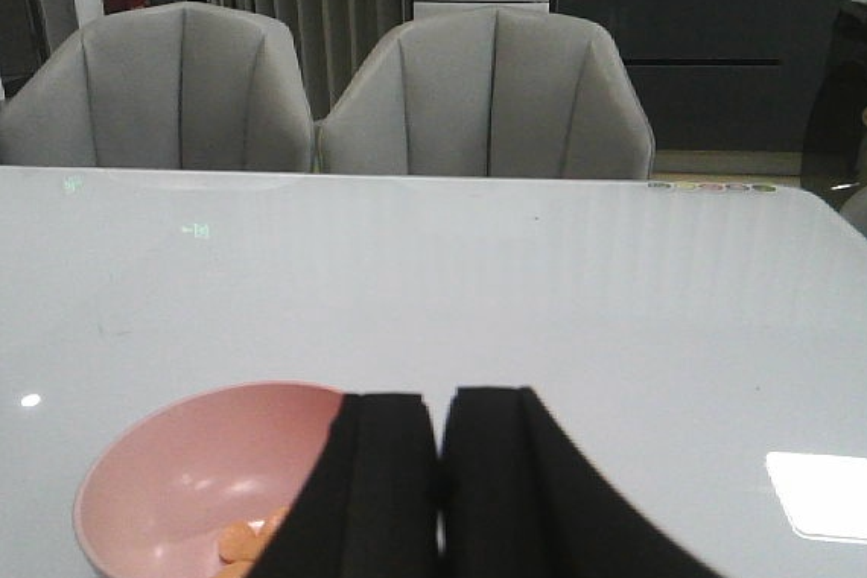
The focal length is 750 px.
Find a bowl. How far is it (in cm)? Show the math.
Location: (198, 490)
Edge pixels: (126, 430), (261, 522)
Apparent span = sqrt((261 - 126)^2 + (522 - 430)^2) = 163 px
True span: about 7.8 cm
Distance from the camera = focal length * true span / apparent span = 750 * 7.8 / 163 = 35.9 cm
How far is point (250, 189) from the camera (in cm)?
85.6
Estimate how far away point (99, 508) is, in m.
0.317
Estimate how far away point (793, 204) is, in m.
0.790
